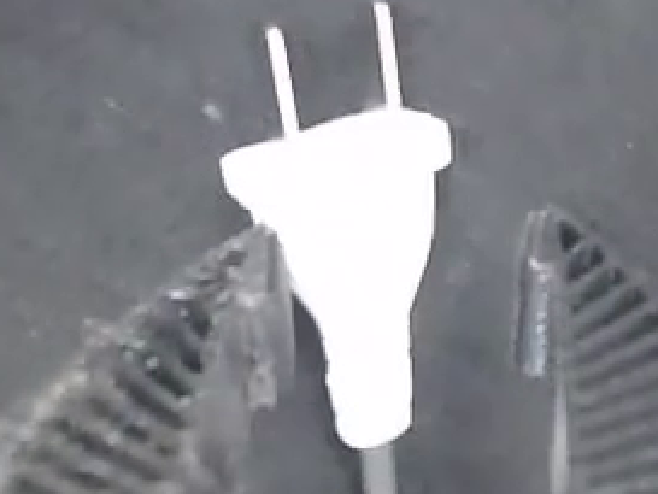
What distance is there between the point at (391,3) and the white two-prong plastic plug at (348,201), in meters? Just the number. 0.024
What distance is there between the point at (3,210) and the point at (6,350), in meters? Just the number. 0.016
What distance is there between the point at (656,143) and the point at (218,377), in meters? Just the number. 0.063
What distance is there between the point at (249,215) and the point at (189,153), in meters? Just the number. 0.010
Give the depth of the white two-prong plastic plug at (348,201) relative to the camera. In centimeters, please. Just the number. 11.8
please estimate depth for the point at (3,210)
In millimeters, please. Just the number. 122
